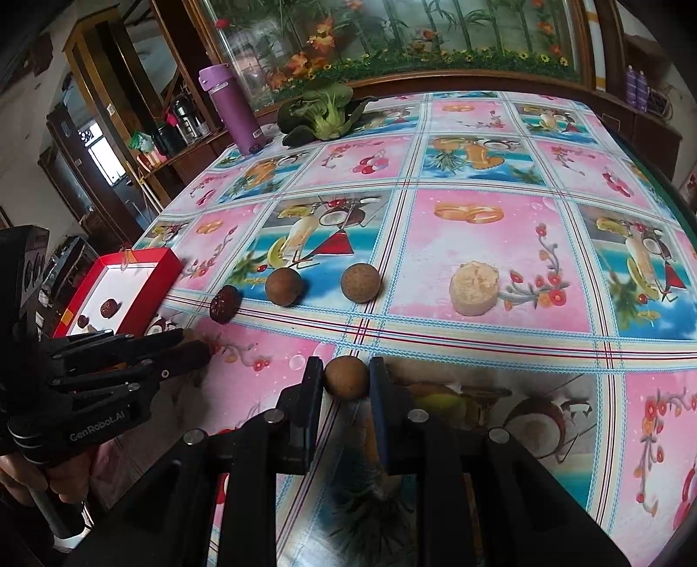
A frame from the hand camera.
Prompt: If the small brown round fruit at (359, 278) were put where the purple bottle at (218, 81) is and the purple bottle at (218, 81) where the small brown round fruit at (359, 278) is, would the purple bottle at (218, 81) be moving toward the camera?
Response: Yes

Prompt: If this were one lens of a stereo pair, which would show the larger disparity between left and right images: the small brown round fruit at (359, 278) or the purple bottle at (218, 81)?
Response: The small brown round fruit

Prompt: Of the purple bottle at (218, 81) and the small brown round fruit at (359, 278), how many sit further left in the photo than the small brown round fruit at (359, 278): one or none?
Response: One

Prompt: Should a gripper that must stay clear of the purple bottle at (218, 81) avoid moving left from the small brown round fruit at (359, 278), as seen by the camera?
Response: Yes

